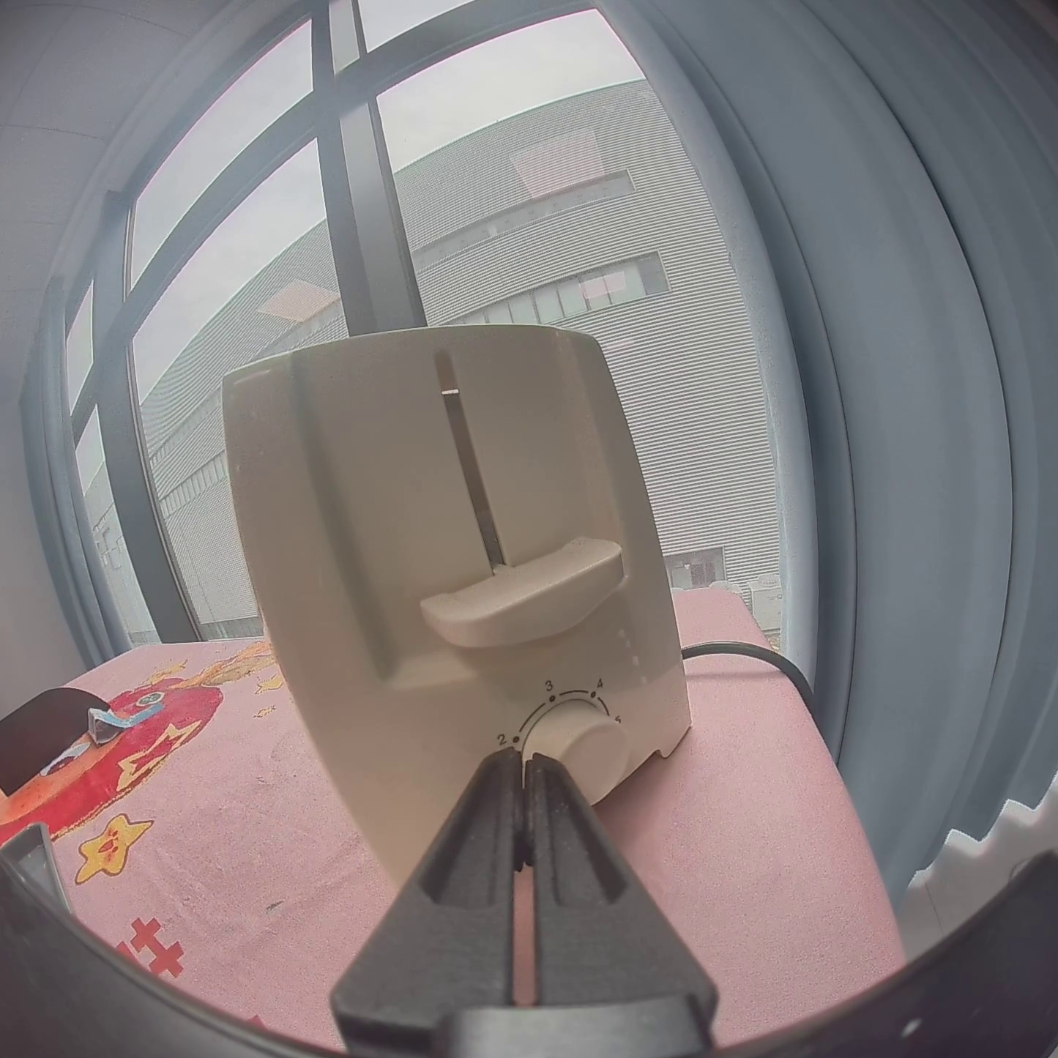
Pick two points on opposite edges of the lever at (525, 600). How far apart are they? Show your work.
Physical size: about 4.7 cm
Endpoints: (434, 632), (624, 566)
Size in the image = sqrt((624 - 434)^2 + (632 - 566)^2) = 201 px
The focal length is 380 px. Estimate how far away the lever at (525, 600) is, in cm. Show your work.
Distance = focal length * physical size / size in the image = 380 * 4.7 / 201 = 8.9 cm
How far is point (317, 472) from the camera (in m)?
0.074
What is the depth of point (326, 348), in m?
0.073
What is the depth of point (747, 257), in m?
0.281
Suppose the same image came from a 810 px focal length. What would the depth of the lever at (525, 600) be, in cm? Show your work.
Distance = focal length * physical size / size in the image = 810 * 4.7 / 201 = 18.9 cm
